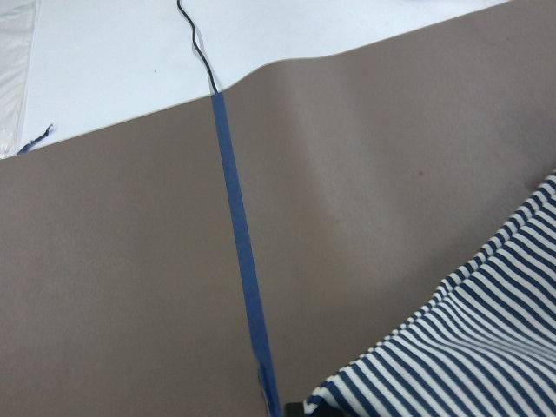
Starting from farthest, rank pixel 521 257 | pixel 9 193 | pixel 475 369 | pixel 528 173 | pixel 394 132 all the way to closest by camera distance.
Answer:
pixel 9 193 > pixel 394 132 > pixel 528 173 > pixel 521 257 > pixel 475 369

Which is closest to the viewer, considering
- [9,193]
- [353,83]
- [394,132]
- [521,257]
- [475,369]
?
[475,369]

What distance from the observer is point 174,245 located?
0.885 ft

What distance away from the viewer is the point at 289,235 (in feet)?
0.835

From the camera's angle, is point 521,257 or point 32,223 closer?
point 521,257

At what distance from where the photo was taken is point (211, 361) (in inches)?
9.10

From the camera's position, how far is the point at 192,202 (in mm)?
282

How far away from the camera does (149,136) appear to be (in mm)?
316

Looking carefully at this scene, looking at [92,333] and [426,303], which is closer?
[426,303]

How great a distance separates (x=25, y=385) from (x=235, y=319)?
0.139m

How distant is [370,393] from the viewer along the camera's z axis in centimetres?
17.0

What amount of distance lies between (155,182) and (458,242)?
0.681ft

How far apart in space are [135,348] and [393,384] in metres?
0.153

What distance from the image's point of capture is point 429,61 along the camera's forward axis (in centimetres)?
29.2

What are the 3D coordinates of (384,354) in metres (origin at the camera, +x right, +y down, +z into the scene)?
(0.049, 0.066, 0.185)

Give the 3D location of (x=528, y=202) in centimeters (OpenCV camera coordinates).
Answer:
(14.4, -0.5, 23.2)

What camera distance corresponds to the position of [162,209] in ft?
0.932

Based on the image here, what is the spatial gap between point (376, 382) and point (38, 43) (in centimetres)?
59.2

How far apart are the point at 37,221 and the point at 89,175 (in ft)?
0.165

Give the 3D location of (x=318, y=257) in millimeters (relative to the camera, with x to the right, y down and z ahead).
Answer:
(24, 28, 245)

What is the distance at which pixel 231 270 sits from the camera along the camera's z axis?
0.831ft

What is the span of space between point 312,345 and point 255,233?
3.07 inches

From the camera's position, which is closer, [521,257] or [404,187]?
[521,257]
